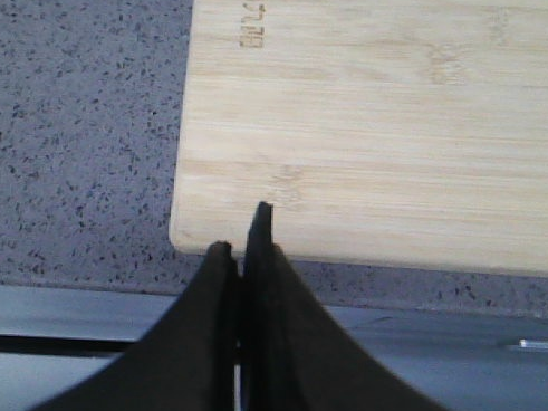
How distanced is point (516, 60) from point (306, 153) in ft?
0.316

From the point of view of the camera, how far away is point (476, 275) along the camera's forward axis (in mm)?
223

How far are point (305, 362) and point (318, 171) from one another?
0.142 meters

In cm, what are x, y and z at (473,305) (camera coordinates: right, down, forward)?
(7.7, 3.8, 22.1)

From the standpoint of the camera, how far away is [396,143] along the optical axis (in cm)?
21.8

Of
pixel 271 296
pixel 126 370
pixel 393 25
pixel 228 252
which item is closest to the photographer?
pixel 126 370

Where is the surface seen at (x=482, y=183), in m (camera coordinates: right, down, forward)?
(0.080, -0.009, 0.214)

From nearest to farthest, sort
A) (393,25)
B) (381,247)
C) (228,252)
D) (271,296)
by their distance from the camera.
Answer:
(271,296), (228,252), (381,247), (393,25)

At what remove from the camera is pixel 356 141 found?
8.57 inches

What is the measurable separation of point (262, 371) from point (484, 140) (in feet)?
0.533

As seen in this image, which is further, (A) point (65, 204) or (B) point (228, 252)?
(A) point (65, 204)

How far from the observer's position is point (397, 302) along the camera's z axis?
0.723ft

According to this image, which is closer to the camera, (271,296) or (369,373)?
(369,373)

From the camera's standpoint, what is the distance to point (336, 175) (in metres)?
0.214

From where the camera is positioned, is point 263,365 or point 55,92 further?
point 55,92

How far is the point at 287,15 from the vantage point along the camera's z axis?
23.1 centimetres

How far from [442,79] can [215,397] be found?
0.189 metres

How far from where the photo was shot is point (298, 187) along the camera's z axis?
21.2 centimetres

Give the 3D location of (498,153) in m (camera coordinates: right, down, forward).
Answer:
(0.087, -0.021, 0.218)

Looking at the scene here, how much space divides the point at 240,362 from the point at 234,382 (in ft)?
0.061

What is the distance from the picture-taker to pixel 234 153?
0.705ft

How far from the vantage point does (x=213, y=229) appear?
0.680 ft
